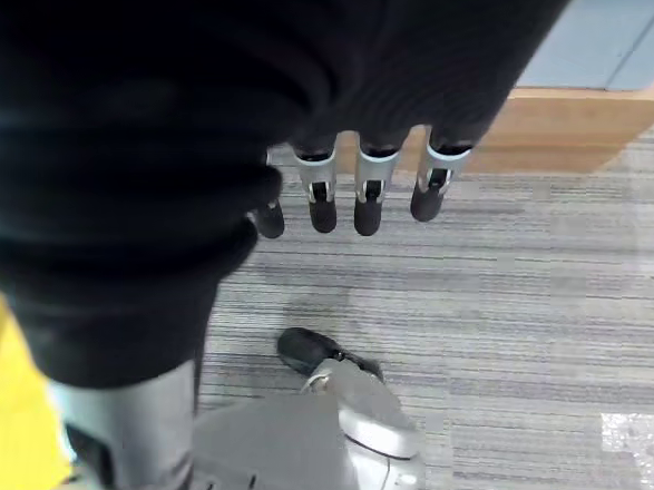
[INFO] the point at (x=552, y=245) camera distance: 62 centimetres
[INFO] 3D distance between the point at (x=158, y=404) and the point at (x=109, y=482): 3 centimetres
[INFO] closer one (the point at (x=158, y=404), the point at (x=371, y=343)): the point at (x=158, y=404)
